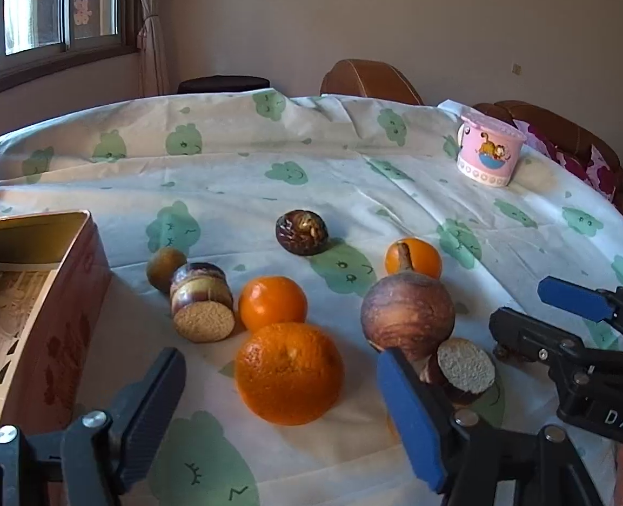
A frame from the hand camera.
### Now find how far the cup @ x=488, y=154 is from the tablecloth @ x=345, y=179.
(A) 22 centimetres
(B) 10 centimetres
(A) 22 centimetres

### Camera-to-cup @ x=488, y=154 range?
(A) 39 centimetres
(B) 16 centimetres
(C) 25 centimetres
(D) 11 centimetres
(A) 39 centimetres

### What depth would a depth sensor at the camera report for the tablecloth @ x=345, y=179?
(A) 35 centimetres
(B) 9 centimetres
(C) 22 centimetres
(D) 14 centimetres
(A) 35 centimetres

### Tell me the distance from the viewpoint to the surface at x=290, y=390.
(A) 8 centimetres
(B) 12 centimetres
(B) 12 centimetres

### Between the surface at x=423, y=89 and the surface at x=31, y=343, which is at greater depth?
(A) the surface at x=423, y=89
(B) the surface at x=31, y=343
(A) the surface at x=423, y=89

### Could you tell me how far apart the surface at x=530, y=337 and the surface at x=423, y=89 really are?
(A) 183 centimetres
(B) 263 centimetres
(B) 263 centimetres

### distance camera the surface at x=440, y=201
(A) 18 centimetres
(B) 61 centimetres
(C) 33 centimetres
(C) 33 centimetres

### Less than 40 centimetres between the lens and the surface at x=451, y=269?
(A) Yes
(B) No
(A) Yes

